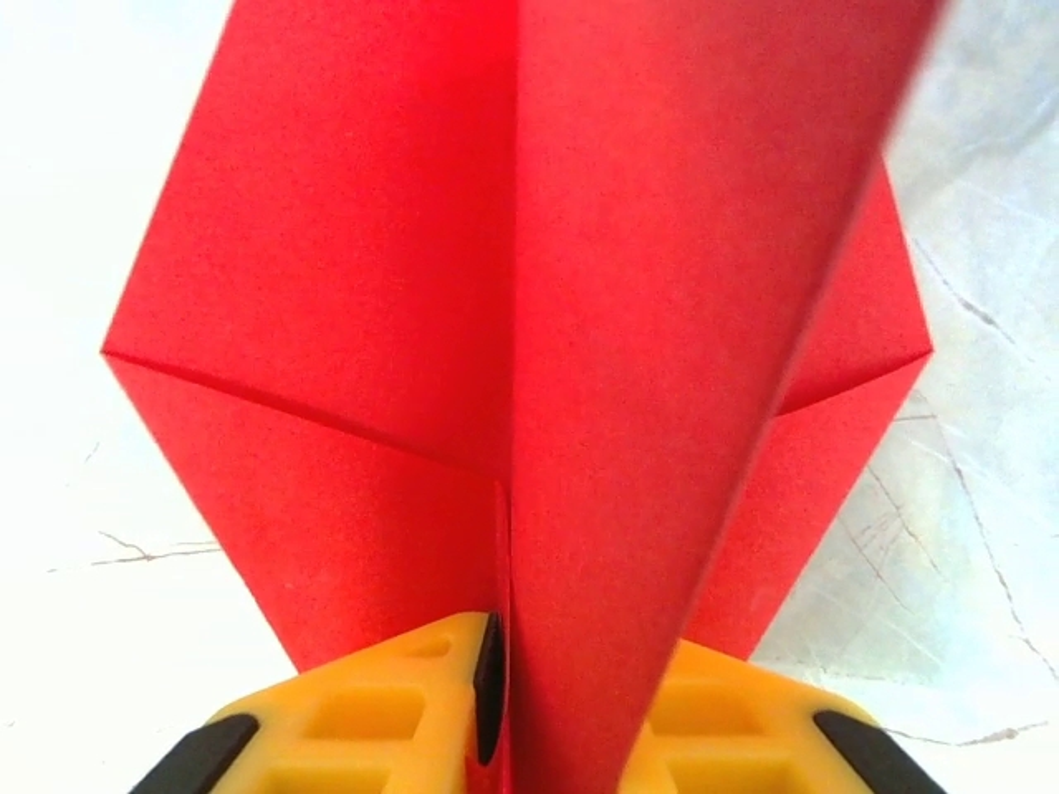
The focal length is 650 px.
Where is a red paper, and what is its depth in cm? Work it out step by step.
Position in the image: (439, 285)
Edge pixels: (133, 397), (900, 397)
Span in pixels = 900 - 133 = 767 px
Actual span ≈ 10.0 cm
Distance = focal length · actual span / span in pixels = 650 · 10.0 / 767 = 8.5 cm
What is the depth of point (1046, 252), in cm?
7.8
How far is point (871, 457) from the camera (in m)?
0.085
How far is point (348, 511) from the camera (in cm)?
8.7
